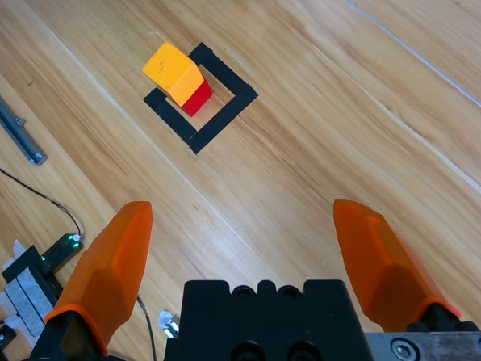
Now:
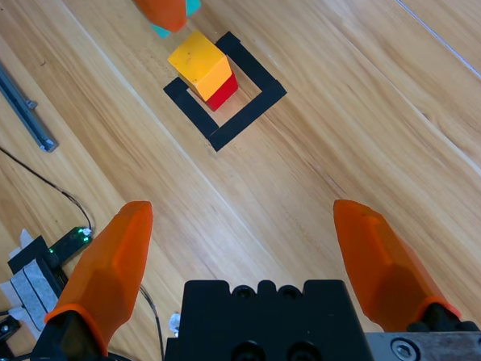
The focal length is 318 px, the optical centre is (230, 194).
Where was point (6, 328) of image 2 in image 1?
[1, 337]
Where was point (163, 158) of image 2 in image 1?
[146, 164]
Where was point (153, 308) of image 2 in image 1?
[143, 308]
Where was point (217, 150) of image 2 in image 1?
[196, 153]
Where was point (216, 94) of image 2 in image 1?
[191, 99]
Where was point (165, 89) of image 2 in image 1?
[144, 99]
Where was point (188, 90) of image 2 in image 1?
[166, 98]
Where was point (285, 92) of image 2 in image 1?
[256, 95]
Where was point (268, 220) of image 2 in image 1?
[247, 215]
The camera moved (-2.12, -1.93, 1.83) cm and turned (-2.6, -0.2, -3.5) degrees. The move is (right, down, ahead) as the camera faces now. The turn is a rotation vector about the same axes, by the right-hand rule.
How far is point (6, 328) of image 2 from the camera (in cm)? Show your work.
In image 1: (1, 337)
Lens distortion: small
Corrected for the turn = (1, 337) rotated by (2.6, 0.2, 3.5) degrees = (-1, 306)
Parallax in y = 306 - 328 = -22 px
Pixels from centre = 306 - 194 = 112 px
Depth = (focal length · move down - pixels from centre · move ahead) / parallax = (318 · (-1.93) - 112 · 1.83) / (-22) = (-613.74 - 204.96) / (-22) = -818.7 / (-22) = 37.2 cm
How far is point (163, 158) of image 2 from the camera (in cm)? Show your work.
In image 1: (146, 164)
Lens distortion: small
Corrected for the turn = (146, 164) rotated by (2.6, 0.2, 3.5) degrees = (149, 144)
Parallax in x = 149 - 163 = -14 px
Pixels from centre = 149 - 230 = -81 px
Depth = (focal length · move right - pixels from centre · move ahead) / parallax = (318 · (-2.12) - (-81) · 1.83) / (-14) = (-674.16 - (-148.23)) / (-14) = -525.93 / (-14) = 37.6 cm
